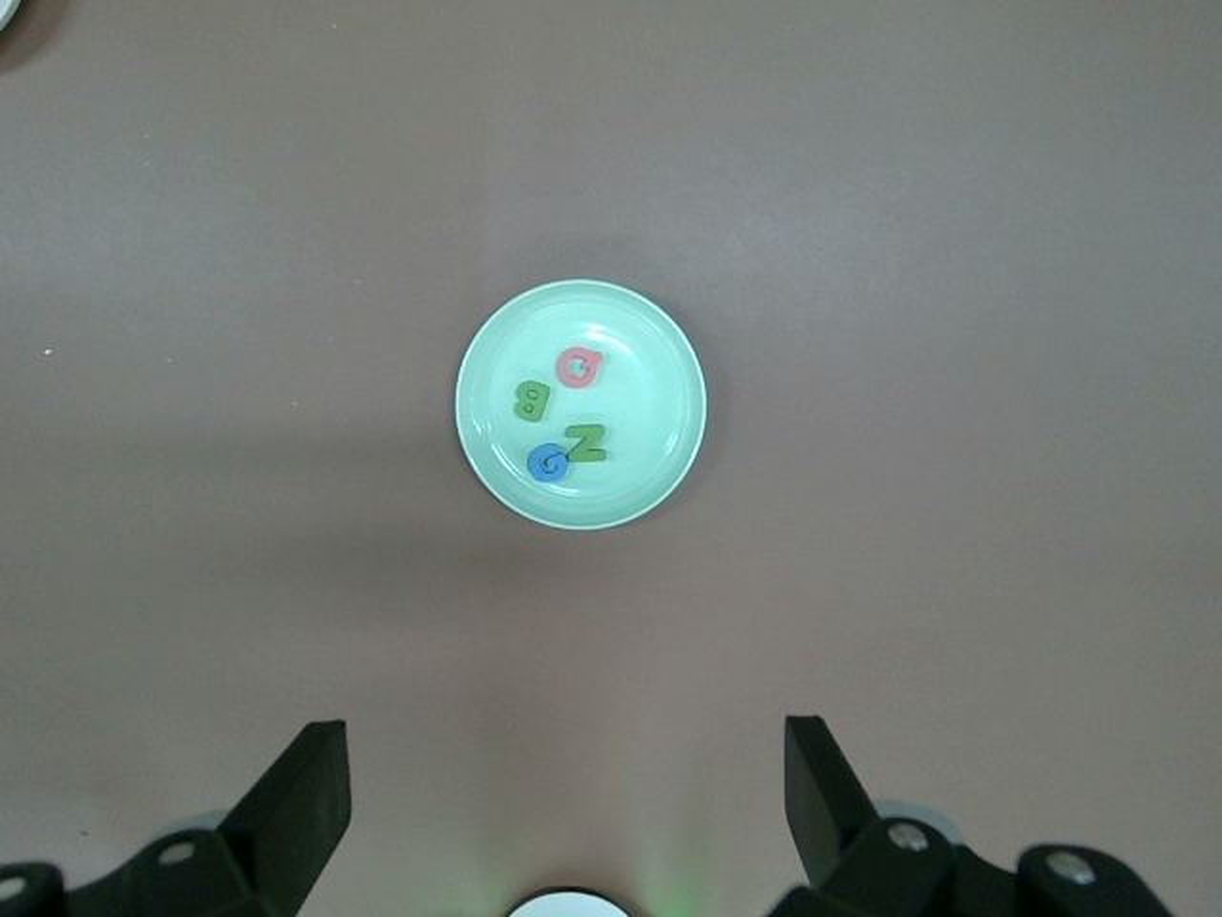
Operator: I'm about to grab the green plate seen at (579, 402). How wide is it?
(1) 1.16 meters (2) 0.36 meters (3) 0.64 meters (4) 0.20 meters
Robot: 4
